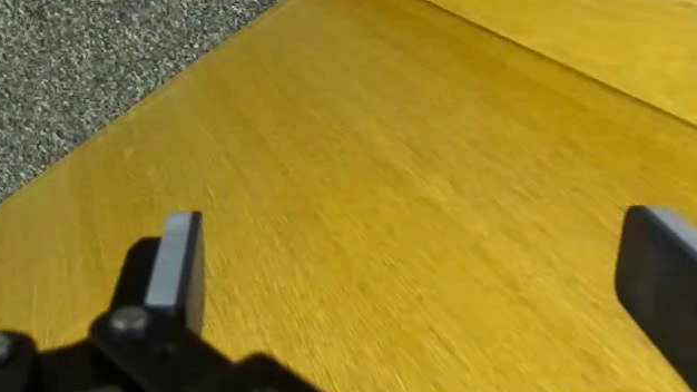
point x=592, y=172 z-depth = 23 in
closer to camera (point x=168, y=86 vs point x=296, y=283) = point x=296, y=283
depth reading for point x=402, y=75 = 32 in
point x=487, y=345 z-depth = 20 in
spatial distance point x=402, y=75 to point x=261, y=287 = 11 in
